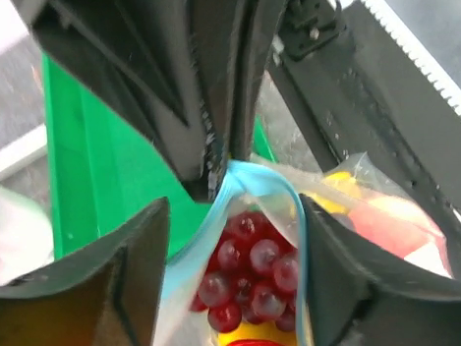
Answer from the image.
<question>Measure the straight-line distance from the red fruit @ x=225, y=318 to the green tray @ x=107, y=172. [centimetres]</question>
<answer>32.2 cm.</answer>
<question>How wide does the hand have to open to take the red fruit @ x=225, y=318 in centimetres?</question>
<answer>1.4 cm.</answer>
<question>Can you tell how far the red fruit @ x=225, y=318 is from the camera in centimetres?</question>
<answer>21.1 cm.</answer>
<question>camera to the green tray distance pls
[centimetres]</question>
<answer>48.4 cm.</answer>
